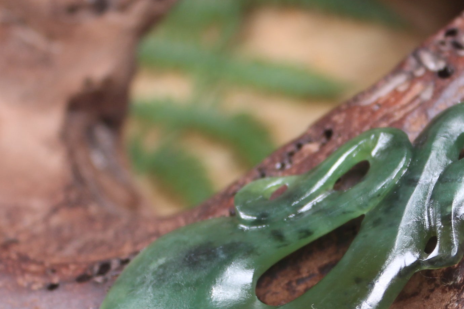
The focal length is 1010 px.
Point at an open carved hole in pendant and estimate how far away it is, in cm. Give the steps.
Position in the image: (305, 266)
Opposite edges: (260, 300), (363, 217)
Span in pixels = sqrt((363 - 260)^2 + (300 - 217)^2) = 132 px
Real span: about 1.4 cm
Depth = focal length * real span / span in pixels = 1010 * 1.4 / 132 = 10.7 cm
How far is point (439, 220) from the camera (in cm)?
10.1
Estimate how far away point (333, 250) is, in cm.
11.1
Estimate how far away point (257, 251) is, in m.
0.106
